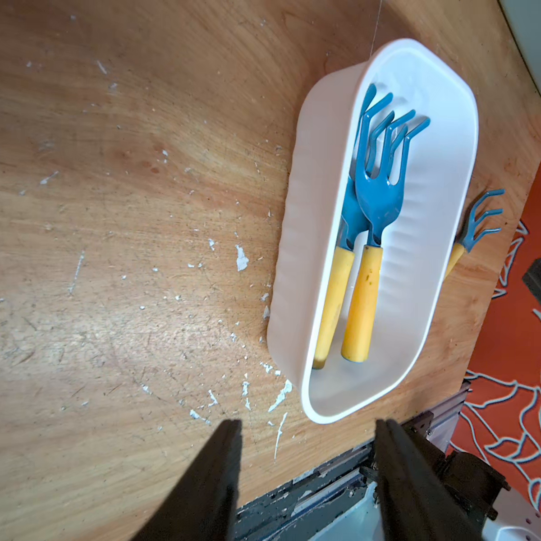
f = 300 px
Report the depth value at the shallow white plastic tub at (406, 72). Round it.
Answer: Estimated at 8 in.
Where do I need to move, side to side and up and down, to be pointing at the shallow white plastic tub? Round it.
Answer: The offset is 3 in right and 4 in up.
